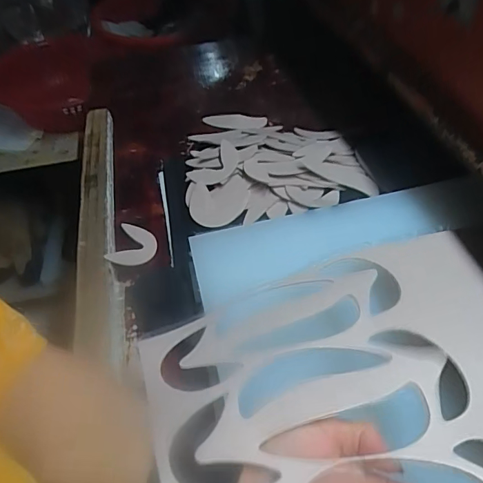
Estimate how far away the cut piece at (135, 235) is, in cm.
49.4
